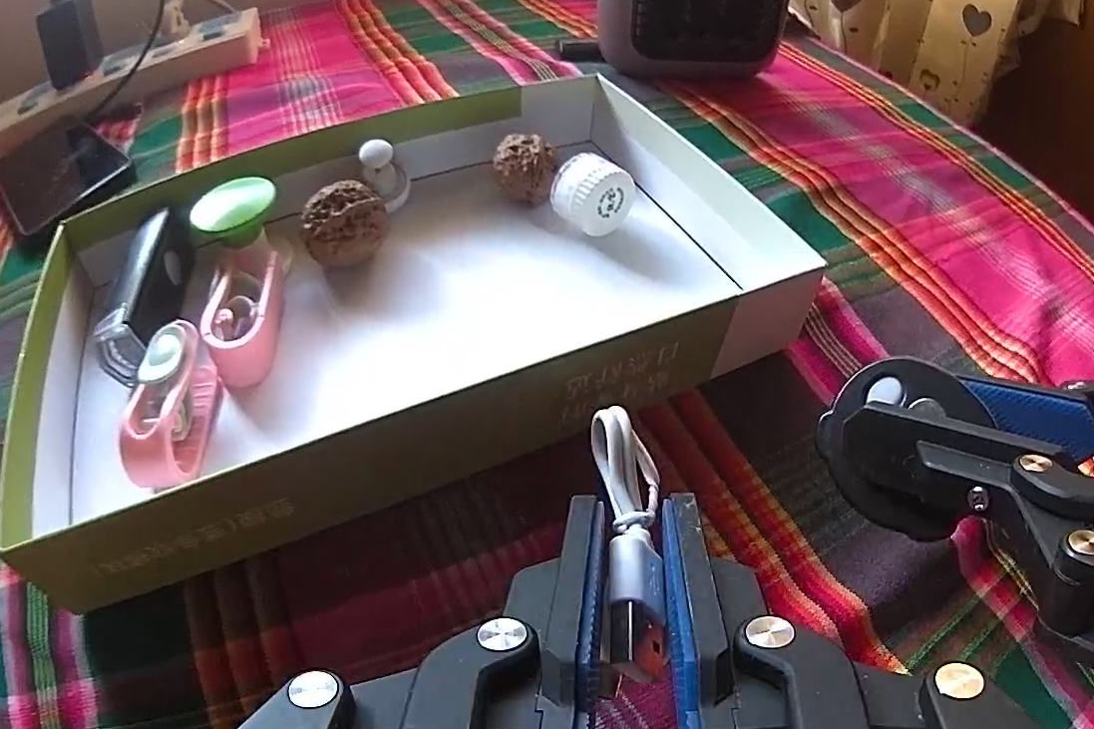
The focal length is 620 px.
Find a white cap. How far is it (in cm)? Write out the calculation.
Location: (593, 193)
Edge pixels: (572, 224), (612, 162)
Apparent size = sqrt((612 - 572)^2 + (224 - 162)^2) = 74 px
Real size ≈ 2.7 cm
Distance from the camera = focal length * real size / apparent size = 620 * 2.7 / 74 = 22.6 cm
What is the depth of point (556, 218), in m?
0.233
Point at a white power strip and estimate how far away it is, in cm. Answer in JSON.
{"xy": [217, 45], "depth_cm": 31.0}
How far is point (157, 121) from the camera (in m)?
0.273
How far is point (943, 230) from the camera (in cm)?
27.4
